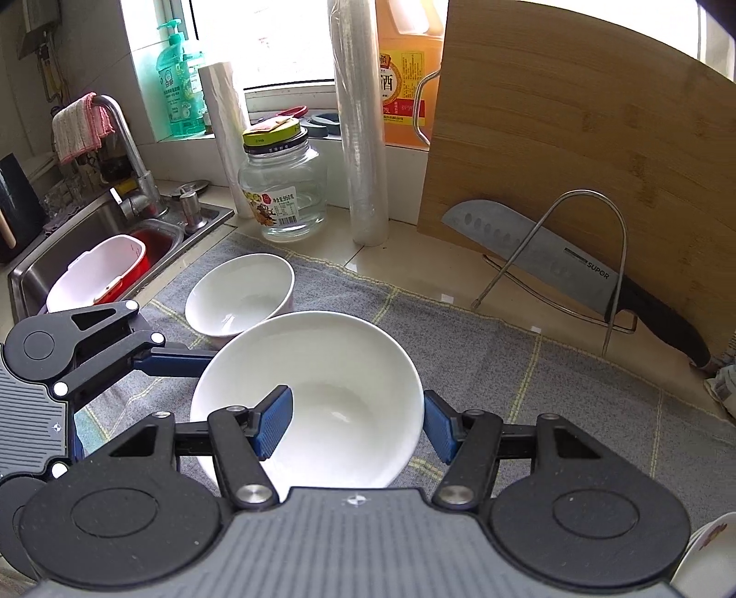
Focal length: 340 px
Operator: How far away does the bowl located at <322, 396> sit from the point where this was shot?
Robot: 6.7in
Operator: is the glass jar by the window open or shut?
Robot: shut, lid on
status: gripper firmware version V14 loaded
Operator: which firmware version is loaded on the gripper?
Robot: V14
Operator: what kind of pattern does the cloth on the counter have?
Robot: it's grey with yellowish stitched lines running across it.
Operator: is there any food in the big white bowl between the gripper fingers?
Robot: no, it's empty
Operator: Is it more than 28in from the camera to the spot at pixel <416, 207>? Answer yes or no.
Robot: no
